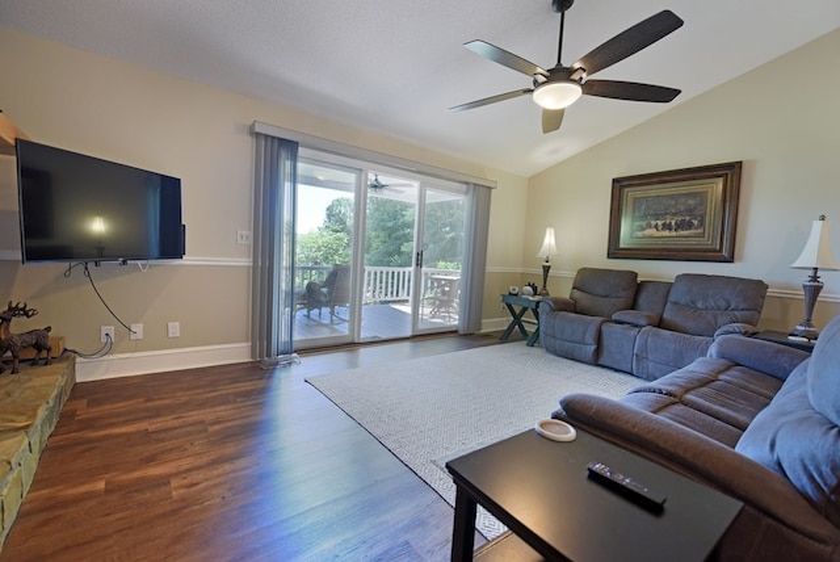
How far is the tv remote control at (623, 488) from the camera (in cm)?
87.8
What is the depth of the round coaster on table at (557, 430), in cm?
115.2
